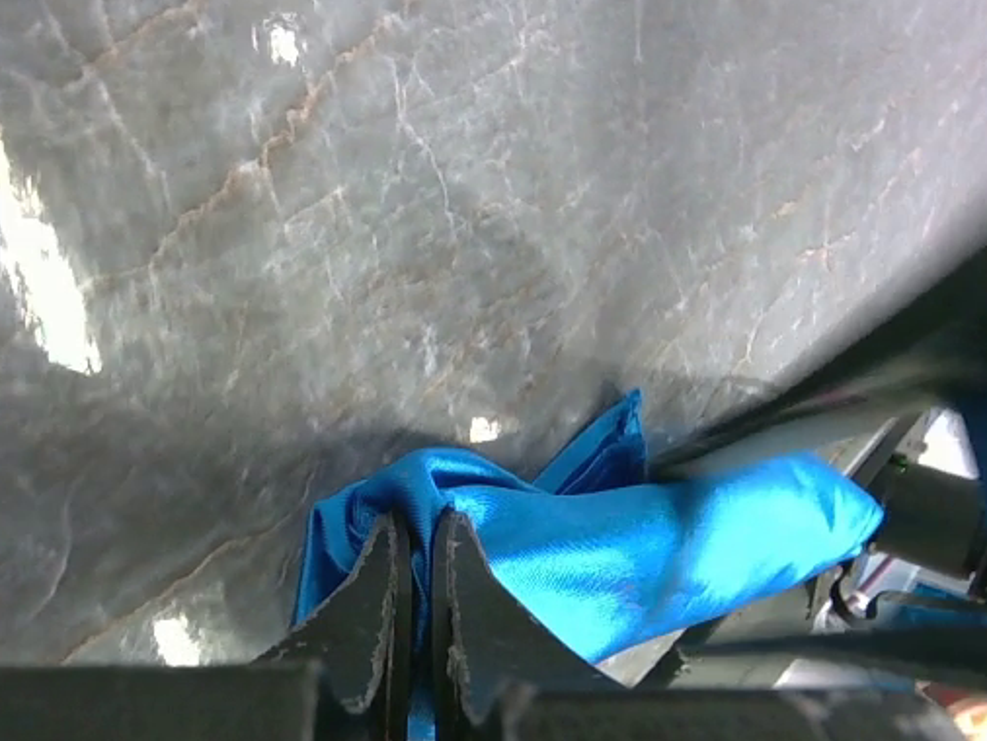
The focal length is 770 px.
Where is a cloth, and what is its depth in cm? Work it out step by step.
Position in the image: (621, 560)
Edges: (558, 455), (612, 655)
Apparent size = √((612 - 558)² + (655 - 455)²) = 207 px
Physical size ≈ 5.3 cm
Distance = focal length × physical size / apparent size = 770 × 5.3 / 207 = 19.7 cm
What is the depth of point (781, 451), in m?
0.198
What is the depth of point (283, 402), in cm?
13.4
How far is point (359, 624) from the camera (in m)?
0.091
